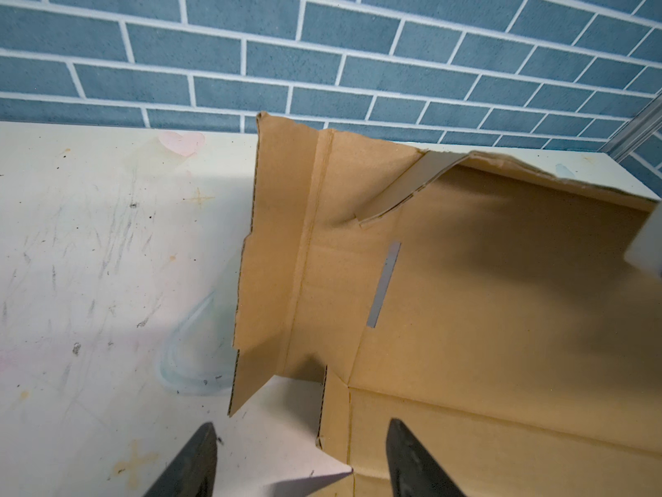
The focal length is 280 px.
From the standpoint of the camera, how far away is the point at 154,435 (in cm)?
15.6

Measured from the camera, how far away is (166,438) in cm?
15.7

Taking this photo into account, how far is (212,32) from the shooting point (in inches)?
12.52

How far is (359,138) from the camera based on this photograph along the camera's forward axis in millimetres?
150

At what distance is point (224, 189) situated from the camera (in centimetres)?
30.3

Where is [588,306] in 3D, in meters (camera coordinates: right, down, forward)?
(0.162, 0.036, 0.196)

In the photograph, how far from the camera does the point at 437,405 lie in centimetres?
21.2

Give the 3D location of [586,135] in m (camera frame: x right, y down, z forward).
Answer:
(0.502, -0.207, 0.644)

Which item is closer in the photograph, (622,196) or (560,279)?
(622,196)

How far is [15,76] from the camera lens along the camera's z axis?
28.4 centimetres

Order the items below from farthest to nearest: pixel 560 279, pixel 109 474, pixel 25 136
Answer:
1. pixel 25 136
2. pixel 560 279
3. pixel 109 474

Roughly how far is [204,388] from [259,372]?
0.146ft

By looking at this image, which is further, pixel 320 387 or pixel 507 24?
pixel 507 24

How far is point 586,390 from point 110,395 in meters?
0.331

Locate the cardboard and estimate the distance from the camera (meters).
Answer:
(492, 322), 0.194 meters

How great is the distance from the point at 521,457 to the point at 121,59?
513 mm

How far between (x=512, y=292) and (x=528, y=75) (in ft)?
1.473

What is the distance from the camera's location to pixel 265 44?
344 mm
